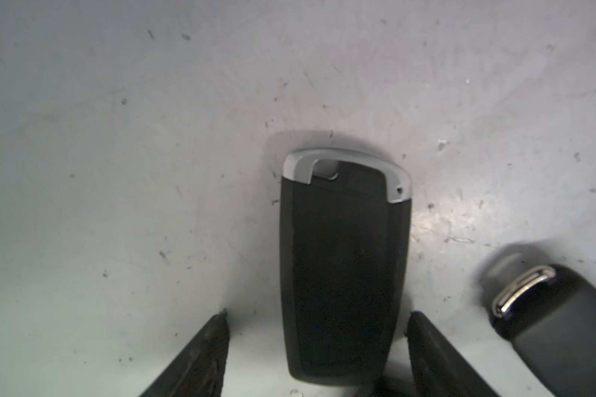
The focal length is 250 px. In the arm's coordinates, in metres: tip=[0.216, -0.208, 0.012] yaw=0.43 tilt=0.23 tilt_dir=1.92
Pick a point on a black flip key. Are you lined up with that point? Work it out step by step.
Black flip key: pixel (346, 192)
Where the gripper would land: (307, 321)
Gap right in the picture ≈ 0.012 m
Gap up in the picture ≈ 0.051 m
Picture right, in the arm's axes = (cos(yaw), sin(yaw)) = (cos(0.43), sin(0.43)) = (0.909, 0.417)
Picture up, in the arm's axes = (-sin(yaw), cos(yaw)) = (-0.417, 0.909)
Move = gap right × picture right + gap up × picture up = 0.012 × (0.909, 0.417) + 0.051 × (-0.417, 0.909) = (-0.010, 0.051) m
Target = tip + move = (0.216, -0.208) + (-0.010, 0.051) = (0.206, -0.157) m
Length of the move = √((-0.010)² + 0.051²) = 0.052 m
Lined up (within 0.02 m)? 0.052 ≥ 0.02, so no
